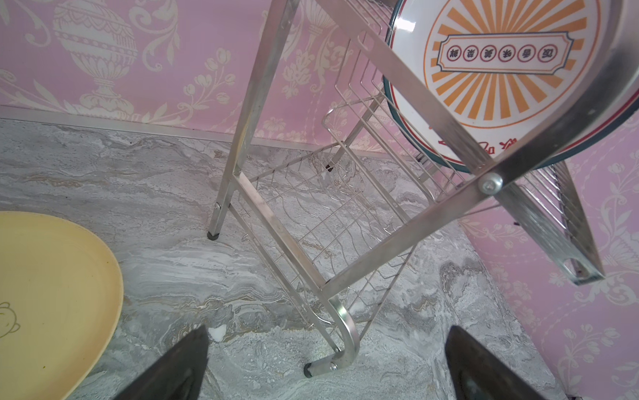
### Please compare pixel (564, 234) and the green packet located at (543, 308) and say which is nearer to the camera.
green packet not found

### The yellow plate located at (43, 288) — depth (cm)?
around 26.2 cm

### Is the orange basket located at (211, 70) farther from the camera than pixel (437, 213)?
not in this picture

### Point to a dish rack, then give the depth in cm.
(247, 136), 23.7 cm

